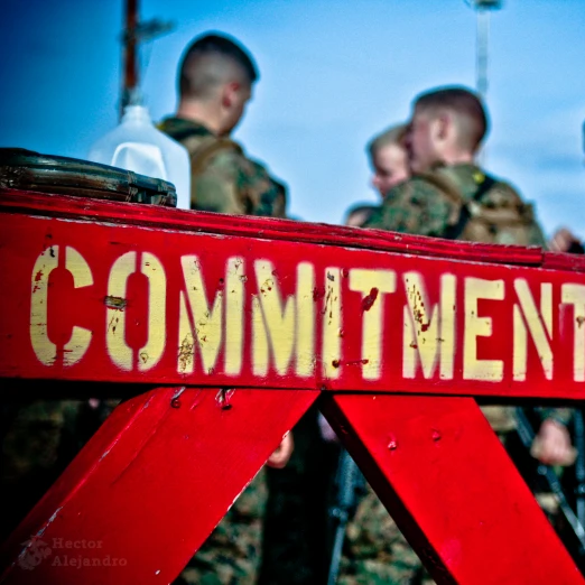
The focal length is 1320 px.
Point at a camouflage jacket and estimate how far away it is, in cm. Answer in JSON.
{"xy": [447, 217], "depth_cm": 328.2}
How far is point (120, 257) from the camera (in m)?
1.835
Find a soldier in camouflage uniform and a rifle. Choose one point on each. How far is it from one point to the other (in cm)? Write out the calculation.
Soldier in camouflage uniform: pixel (444, 215), depth ≈ 327.5 cm
Rifle: pixel (556, 484), depth ≈ 357.5 cm
Gap across the image ≈ 77.2 cm
Depth gap = 357.5 - 327.5 = 30.0 cm
Straight-line distance = √(gap across the image² + depth gap²) = √(77.2² + 30.0²) = 82.8 cm
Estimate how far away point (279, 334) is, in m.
1.887
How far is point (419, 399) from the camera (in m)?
1.948
